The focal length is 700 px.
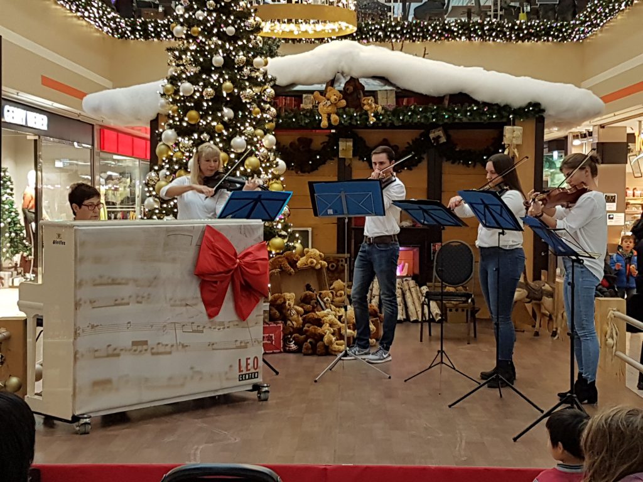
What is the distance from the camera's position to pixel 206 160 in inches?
187

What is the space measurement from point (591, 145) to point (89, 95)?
8.05 meters

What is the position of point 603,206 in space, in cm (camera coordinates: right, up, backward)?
(172, 21, -426)

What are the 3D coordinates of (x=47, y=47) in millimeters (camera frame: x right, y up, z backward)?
(-3942, 2786, -10047)

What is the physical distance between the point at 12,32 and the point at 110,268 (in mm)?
6601

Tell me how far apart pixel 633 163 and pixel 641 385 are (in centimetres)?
713

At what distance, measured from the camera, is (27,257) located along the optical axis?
418 inches

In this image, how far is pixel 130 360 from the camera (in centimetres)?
391

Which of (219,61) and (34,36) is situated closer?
(219,61)

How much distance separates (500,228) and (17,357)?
2945 millimetres

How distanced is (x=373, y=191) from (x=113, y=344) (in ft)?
6.32

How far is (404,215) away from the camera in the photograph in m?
8.76

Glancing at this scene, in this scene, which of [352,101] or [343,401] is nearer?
[343,401]

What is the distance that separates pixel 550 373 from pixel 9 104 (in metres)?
7.60

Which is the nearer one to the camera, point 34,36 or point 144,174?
point 34,36

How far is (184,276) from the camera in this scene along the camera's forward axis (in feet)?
13.5

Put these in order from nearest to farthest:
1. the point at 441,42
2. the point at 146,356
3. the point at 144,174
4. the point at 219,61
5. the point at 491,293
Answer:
the point at 146,356
the point at 491,293
the point at 219,61
the point at 441,42
the point at 144,174

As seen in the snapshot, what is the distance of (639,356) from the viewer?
240 inches

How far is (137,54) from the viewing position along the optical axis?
12.2 metres

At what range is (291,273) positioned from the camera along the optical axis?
22.3 ft

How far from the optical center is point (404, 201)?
4.77 meters

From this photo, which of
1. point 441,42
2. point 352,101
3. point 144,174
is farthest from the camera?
point 144,174

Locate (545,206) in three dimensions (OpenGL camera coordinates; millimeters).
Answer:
(1397, 217, -4348)
